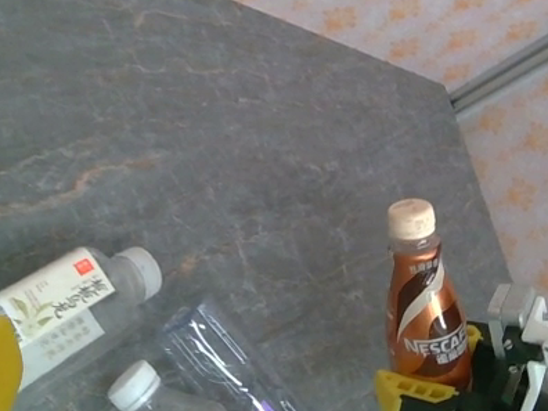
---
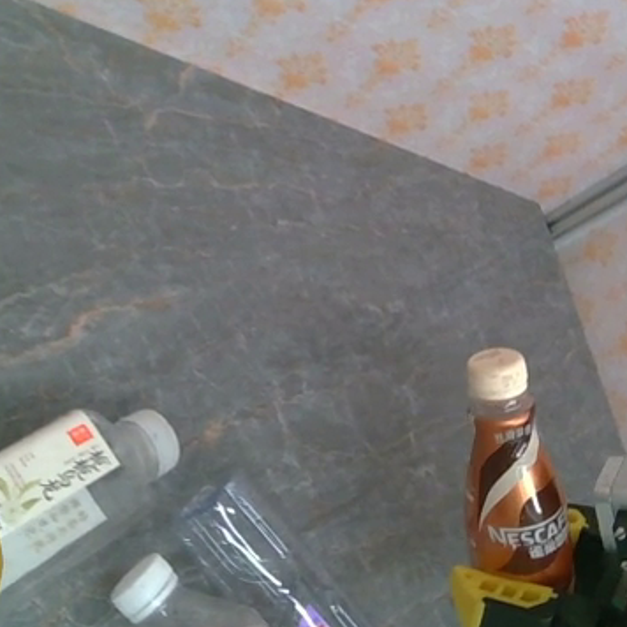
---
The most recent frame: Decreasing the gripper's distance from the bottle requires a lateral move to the right.
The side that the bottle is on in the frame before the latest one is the right.
